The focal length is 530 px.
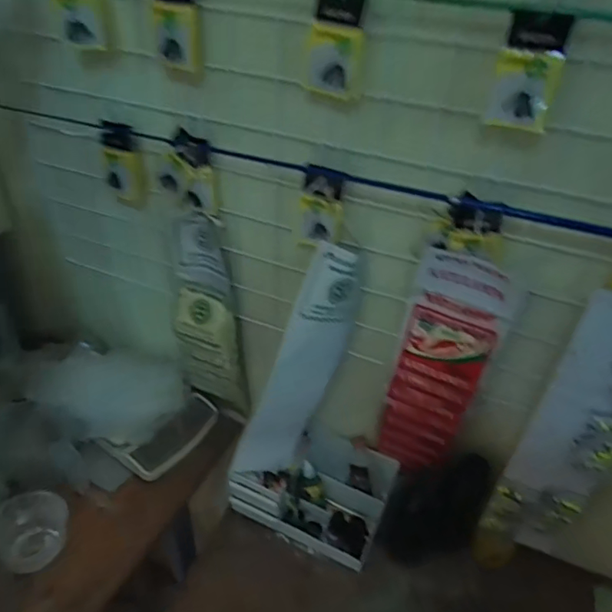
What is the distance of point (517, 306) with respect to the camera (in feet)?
1.861

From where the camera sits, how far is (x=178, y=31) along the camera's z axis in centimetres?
54.6

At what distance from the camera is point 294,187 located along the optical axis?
2.011 ft

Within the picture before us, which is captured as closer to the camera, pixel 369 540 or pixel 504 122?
pixel 504 122

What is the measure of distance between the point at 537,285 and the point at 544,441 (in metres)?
0.231

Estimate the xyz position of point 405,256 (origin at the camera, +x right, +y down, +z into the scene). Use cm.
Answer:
(11.5, -5.7, 60.8)

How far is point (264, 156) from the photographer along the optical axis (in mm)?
624

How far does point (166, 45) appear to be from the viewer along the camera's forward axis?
1.823ft

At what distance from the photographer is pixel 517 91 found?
0.451 meters

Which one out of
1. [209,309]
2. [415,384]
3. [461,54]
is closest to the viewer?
[461,54]

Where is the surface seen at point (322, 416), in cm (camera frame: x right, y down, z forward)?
(2.5, 17.4, 82.6)

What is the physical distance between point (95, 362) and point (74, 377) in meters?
0.037

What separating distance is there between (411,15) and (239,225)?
32.9 cm

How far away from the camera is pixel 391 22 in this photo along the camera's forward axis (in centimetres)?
47.1

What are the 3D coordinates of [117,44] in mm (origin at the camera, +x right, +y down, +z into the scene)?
(-216, -300, 605)

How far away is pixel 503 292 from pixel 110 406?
0.583 m

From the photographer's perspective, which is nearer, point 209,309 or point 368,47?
point 368,47

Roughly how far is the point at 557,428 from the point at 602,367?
11.1 centimetres

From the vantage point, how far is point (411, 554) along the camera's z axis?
839 mm

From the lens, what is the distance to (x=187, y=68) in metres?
0.555

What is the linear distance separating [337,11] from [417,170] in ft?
0.545

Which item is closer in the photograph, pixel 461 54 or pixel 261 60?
pixel 461 54

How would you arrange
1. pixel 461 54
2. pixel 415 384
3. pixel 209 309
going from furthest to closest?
pixel 209 309, pixel 415 384, pixel 461 54
